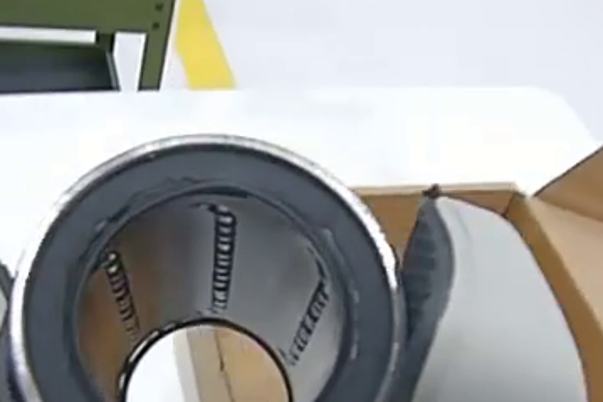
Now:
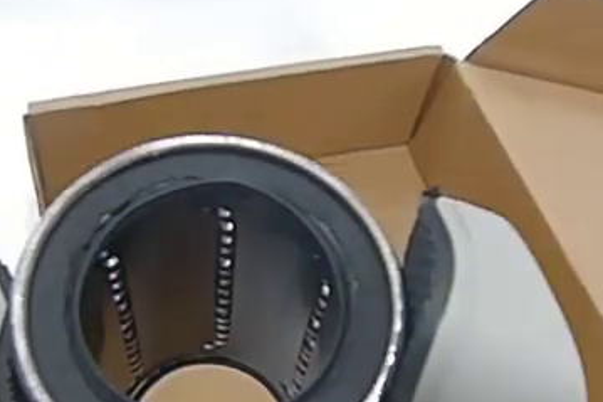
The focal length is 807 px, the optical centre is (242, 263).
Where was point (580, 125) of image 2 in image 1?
out of view
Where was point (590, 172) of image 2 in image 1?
out of view
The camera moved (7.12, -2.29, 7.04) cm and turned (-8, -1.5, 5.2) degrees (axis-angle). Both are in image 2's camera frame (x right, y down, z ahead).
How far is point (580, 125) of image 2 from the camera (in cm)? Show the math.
In image 1: out of view, so can't triangulate
Estimated depth ≈ 41.2 cm
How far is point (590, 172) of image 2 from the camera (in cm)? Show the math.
In image 1: out of view, so can't triangulate
Estimated depth ≈ 38.8 cm
